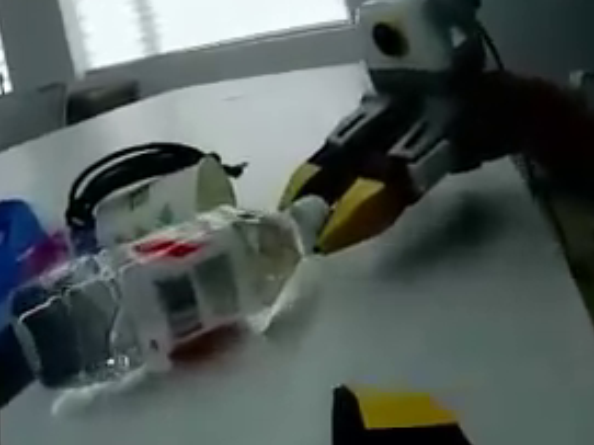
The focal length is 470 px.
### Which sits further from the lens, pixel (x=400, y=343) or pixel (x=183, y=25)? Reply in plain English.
Pixel (x=183, y=25).

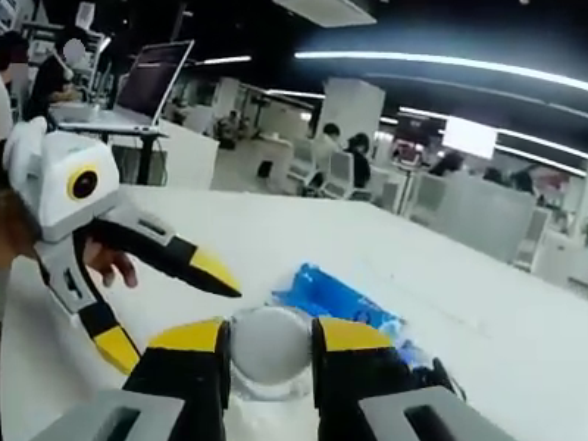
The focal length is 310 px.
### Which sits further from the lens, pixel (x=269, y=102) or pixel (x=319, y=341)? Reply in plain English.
Pixel (x=269, y=102).

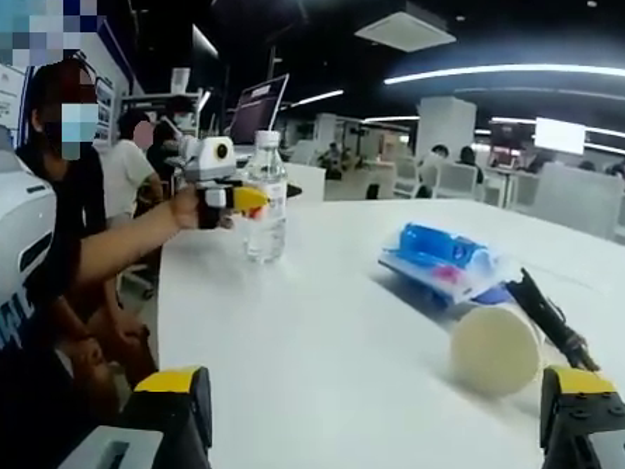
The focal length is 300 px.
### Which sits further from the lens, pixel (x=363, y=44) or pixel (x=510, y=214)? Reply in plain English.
Pixel (x=363, y=44).

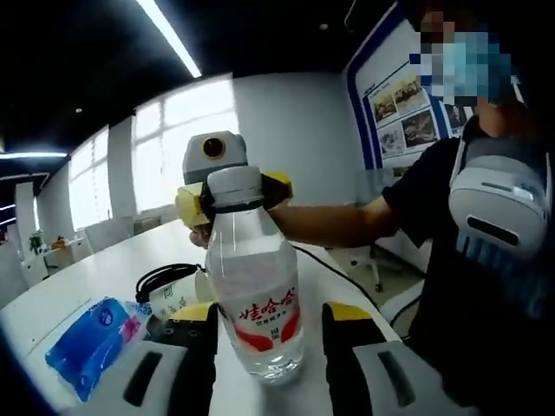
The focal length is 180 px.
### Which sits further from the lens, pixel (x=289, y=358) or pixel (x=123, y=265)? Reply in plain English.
Pixel (x=123, y=265).

